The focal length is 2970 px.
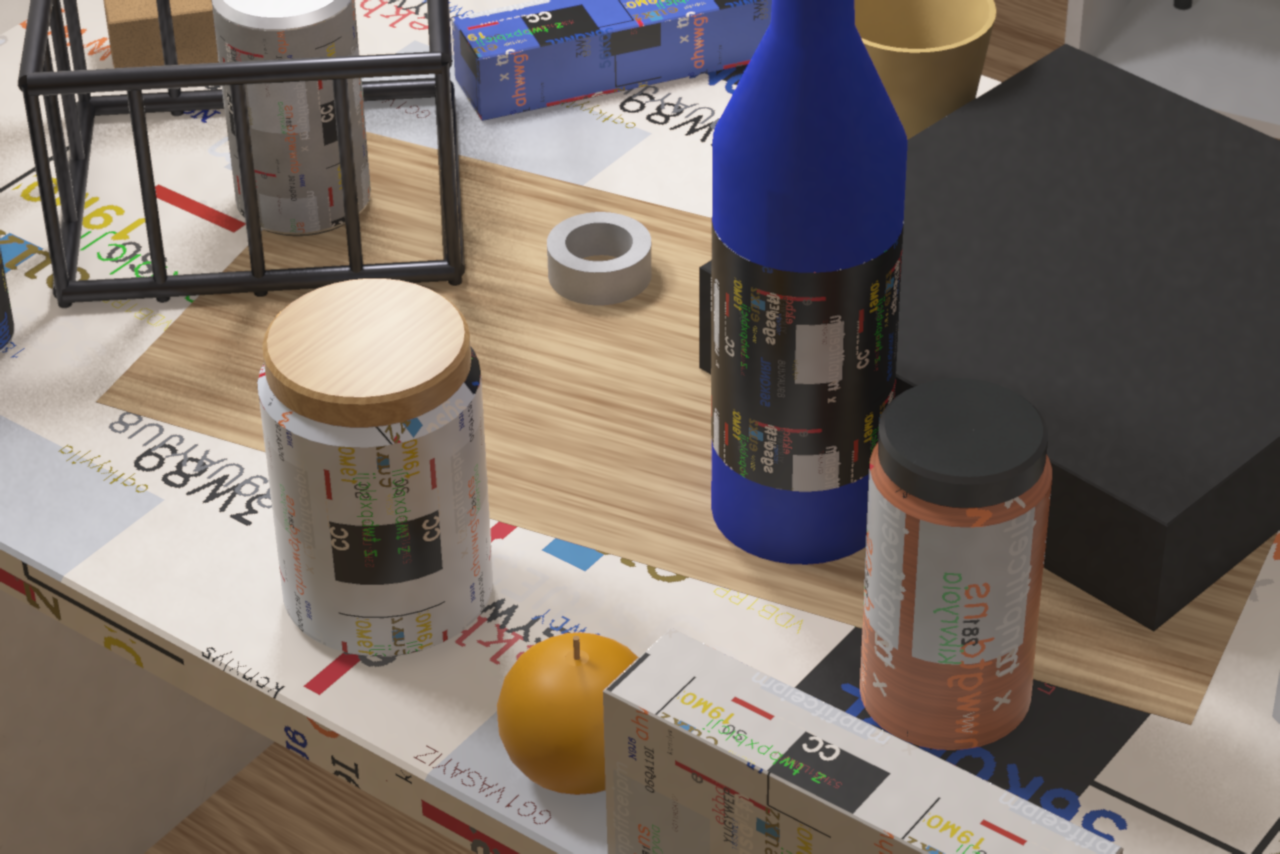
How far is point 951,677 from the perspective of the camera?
3.687ft

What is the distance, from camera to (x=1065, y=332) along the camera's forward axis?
127.0 cm

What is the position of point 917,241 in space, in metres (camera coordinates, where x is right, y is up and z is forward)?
(0.124, 0.083, 1.324)

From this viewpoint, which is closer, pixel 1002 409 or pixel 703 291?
pixel 1002 409

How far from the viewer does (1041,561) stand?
1.115 m

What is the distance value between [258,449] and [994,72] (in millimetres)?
1545

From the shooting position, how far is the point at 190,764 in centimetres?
198.9

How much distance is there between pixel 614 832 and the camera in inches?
43.43

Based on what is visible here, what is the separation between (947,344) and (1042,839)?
31.6 cm

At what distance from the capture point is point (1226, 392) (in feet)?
4.056

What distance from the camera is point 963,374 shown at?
4.095 feet

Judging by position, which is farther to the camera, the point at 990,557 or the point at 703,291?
the point at 703,291

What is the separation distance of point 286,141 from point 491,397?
168 mm

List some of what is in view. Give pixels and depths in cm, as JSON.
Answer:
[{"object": "can", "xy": [294, 111], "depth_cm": 138.6}, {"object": "jar", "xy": [954, 563], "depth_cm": 108.8}]

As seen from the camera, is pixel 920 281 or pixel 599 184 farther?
pixel 599 184

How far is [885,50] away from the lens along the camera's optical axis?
1402mm

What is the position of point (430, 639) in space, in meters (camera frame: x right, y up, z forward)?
(-0.084, -0.085, 1.195)

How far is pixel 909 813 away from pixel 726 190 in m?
0.268
